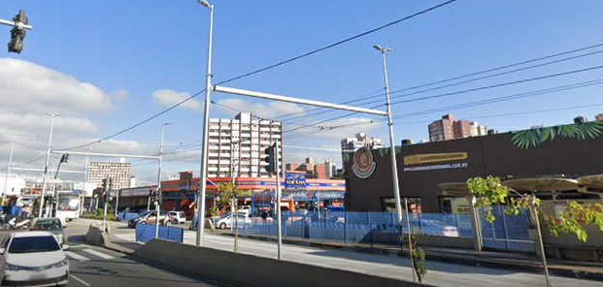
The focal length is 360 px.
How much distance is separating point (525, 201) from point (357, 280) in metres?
3.89

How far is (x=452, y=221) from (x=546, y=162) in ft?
33.9

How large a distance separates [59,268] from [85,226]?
35619mm

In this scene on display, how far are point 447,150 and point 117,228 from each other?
33.4m

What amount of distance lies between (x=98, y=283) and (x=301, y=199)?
45101 millimetres

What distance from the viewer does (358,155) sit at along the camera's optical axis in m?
38.0

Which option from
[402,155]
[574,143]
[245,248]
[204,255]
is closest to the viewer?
[204,255]

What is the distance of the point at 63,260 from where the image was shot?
32.0 ft

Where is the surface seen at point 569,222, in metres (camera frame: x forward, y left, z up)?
(7.77, -5.15, -1.52)

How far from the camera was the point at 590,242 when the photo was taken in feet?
55.8

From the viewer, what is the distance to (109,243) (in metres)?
21.8

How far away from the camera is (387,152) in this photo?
35.6m

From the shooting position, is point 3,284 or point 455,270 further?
point 455,270

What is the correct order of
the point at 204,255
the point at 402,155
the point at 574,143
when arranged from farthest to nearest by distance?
1. the point at 402,155
2. the point at 574,143
3. the point at 204,255

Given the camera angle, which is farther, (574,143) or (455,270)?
(574,143)

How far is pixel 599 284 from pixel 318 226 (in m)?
15.6

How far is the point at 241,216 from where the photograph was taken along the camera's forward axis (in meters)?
39.3

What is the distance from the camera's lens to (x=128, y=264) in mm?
15670

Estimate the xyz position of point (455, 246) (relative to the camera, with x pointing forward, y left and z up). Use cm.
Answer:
(2183, -853, -579)

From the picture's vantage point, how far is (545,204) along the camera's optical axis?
1787cm

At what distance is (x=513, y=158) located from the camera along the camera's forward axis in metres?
28.9

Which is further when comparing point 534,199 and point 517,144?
point 517,144

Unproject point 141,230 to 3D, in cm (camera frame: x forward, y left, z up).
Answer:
(2469, 1125, -608)
